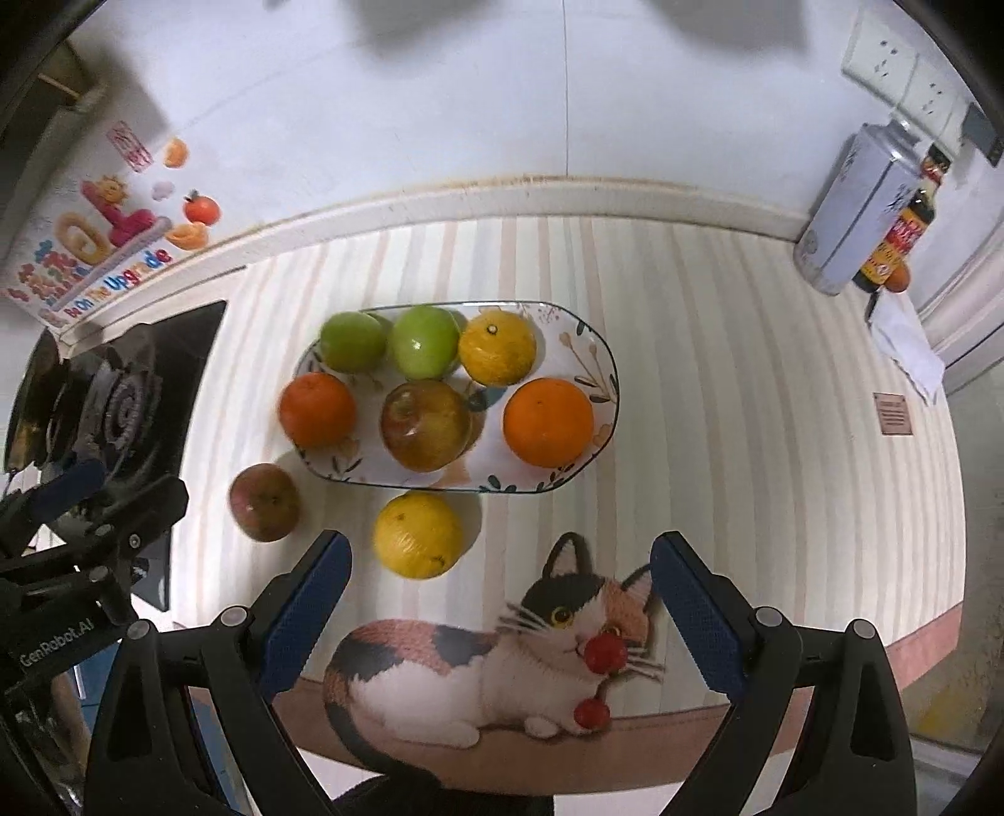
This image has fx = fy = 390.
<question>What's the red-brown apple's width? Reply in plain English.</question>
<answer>The span of the red-brown apple from edge to edge is 2.5 in.</answer>
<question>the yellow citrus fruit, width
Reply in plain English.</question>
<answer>The yellow citrus fruit has a width of 2.3 in.</answer>
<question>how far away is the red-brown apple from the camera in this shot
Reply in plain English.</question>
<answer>Relative to the camera, the red-brown apple sits at a depth of 9.8 in.</answer>
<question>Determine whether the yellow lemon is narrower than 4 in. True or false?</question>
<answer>true</answer>
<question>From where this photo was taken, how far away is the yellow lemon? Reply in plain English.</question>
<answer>The distance from the camera to the yellow lemon is 9.1 in.</answer>
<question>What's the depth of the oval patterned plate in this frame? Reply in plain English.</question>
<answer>Relative to the camera, the oval patterned plate sits at a depth of 11.5 in.</answer>
